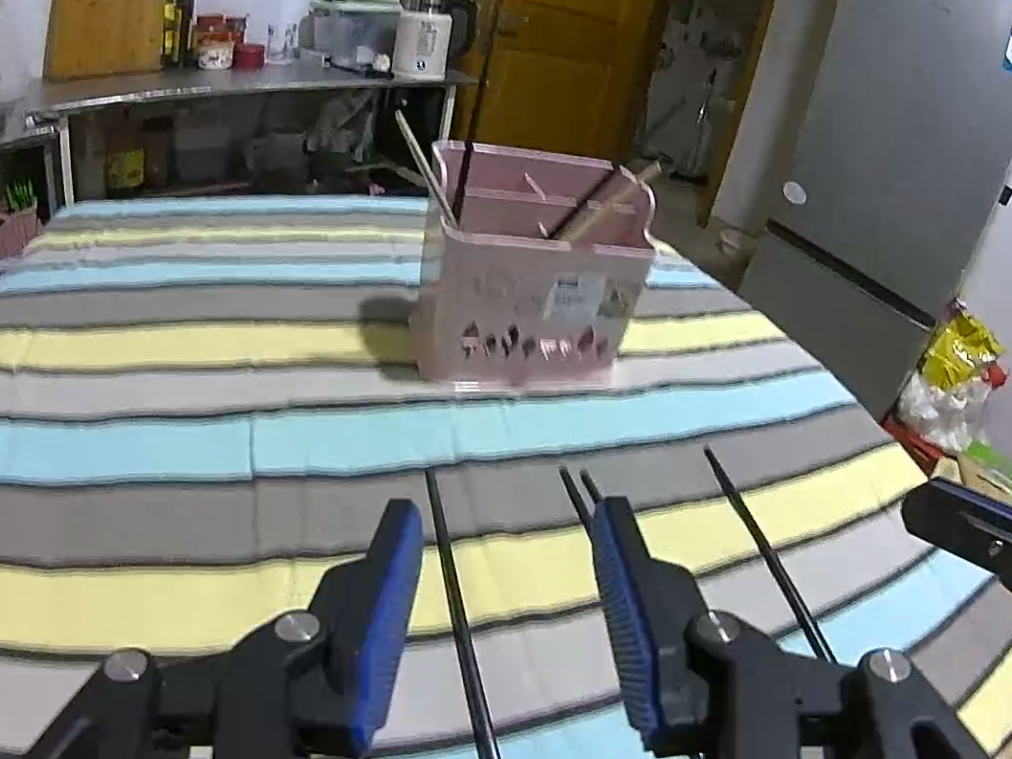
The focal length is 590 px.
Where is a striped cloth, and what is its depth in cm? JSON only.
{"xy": [128, 453], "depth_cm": 28.0}
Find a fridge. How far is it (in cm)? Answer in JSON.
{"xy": [894, 136], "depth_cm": 98.7}
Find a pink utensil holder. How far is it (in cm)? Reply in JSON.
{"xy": [535, 289], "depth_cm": 36.8}
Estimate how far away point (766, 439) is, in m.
0.404
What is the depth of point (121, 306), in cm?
38.2
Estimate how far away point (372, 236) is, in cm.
56.3
